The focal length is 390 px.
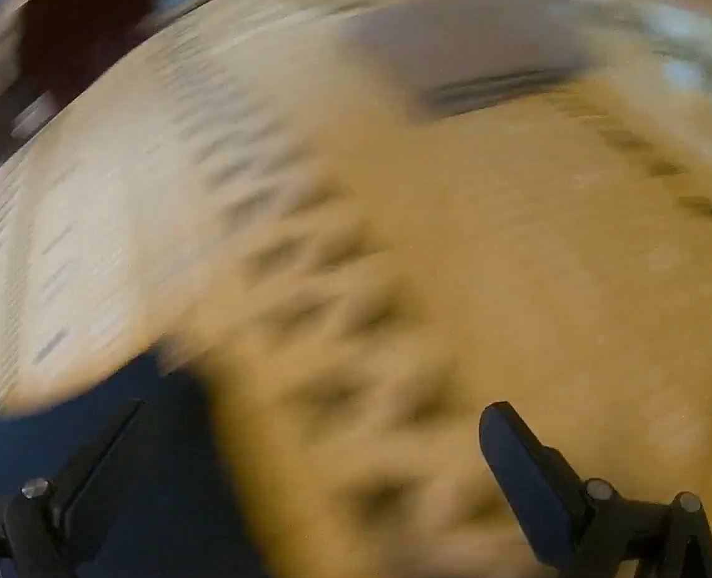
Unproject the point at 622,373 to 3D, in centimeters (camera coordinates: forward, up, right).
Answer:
(21.4, -5.5, 18.6)

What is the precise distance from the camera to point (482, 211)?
31.3 centimetres

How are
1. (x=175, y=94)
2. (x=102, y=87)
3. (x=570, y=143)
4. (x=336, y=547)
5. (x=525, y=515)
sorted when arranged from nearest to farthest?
(x=525, y=515) → (x=336, y=547) → (x=570, y=143) → (x=175, y=94) → (x=102, y=87)

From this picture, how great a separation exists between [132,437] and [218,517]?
157 mm

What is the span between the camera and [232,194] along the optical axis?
15.42 inches

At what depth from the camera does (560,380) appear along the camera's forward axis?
0.23 metres

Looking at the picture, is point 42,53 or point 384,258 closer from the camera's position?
point 384,258

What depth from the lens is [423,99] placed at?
1.326ft

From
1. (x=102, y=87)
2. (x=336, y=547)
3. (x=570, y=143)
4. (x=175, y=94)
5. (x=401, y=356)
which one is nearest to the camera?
(x=336, y=547)

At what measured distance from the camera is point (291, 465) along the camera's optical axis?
22.7cm

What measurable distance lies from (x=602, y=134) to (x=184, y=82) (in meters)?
0.69

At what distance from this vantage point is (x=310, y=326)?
0.29m

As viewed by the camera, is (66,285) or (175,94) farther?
(175,94)

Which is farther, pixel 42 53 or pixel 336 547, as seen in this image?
pixel 42 53

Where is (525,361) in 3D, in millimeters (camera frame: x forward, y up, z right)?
(237, -47, 114)

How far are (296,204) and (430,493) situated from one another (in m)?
0.28

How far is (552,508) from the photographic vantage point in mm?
65

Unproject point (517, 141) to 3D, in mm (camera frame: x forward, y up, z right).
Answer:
(352, 151, 168)

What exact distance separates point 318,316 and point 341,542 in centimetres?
16.4

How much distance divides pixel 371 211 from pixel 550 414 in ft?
0.73

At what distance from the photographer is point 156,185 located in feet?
1.44

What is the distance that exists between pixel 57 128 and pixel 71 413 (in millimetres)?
893

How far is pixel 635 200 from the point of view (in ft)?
0.90
